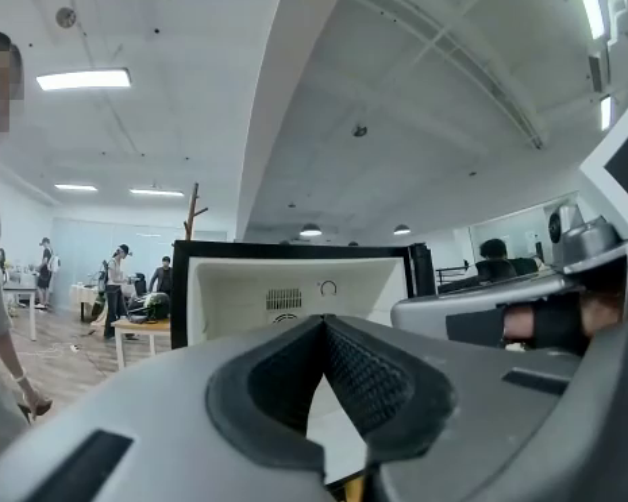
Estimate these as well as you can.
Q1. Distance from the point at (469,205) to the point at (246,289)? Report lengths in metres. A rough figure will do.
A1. 6.6 m

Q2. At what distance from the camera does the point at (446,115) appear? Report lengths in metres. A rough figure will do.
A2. 2.4 m

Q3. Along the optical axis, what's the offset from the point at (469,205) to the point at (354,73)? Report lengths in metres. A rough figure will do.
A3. -3.1 m

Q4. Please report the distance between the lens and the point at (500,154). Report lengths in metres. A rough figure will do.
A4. 3.3 m

